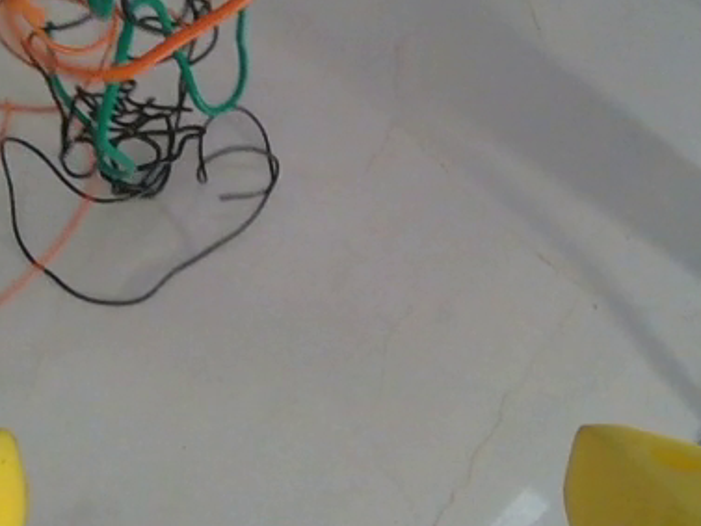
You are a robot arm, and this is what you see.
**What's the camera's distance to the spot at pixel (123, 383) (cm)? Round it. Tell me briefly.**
From the viewpoint of this photo, the spot at pixel (123, 383) is 31 centimetres away.

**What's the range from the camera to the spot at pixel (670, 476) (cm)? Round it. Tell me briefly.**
The spot at pixel (670, 476) is at a depth of 8 centimetres.

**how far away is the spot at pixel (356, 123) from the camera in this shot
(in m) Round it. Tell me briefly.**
Measured from the camera, the spot at pixel (356, 123) is 0.39 metres away.

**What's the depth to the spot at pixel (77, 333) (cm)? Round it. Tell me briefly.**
Along the camera's viewing axis, the spot at pixel (77, 333) is 31 centimetres out.

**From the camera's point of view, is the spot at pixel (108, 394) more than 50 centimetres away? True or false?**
False

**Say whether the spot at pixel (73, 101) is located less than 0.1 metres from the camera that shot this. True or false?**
False

